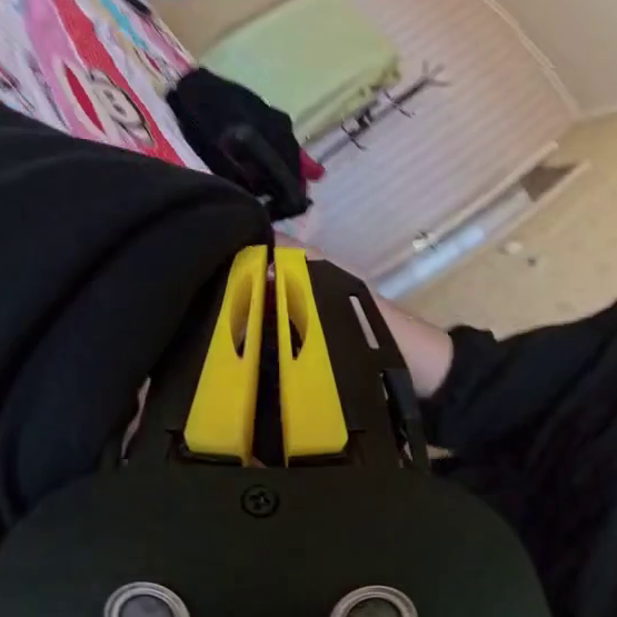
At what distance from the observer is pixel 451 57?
2003 millimetres

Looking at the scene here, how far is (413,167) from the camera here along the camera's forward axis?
2385mm

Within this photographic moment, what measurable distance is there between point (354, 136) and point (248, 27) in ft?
4.110

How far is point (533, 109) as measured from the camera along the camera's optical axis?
1984mm

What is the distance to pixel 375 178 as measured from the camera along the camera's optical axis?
97.75 inches

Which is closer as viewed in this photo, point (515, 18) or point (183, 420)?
point (183, 420)

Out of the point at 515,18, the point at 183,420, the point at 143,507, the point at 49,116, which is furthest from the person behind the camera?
the point at 515,18

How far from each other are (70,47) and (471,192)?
2.752 m

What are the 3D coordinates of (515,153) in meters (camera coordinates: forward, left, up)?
(2.140, -1.809, 1.222)

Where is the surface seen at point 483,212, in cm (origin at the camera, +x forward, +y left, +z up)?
(213.9, -136.0, 68.1)

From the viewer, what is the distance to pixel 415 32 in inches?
77.99

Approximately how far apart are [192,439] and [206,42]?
2.700 metres

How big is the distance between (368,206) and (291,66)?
1318 millimetres

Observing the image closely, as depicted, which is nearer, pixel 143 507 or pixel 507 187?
pixel 143 507

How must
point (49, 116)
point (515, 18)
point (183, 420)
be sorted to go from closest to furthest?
point (183, 420), point (49, 116), point (515, 18)

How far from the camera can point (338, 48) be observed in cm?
186.6

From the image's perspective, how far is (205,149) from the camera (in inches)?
24.13

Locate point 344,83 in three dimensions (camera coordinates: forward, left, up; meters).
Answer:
(1.969, -0.310, 1.674)

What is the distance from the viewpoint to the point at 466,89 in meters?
2.071

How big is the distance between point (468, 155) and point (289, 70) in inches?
63.96

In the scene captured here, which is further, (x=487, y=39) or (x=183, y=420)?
(x=487, y=39)

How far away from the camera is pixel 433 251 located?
2259mm

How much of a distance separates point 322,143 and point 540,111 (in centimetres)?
204.0
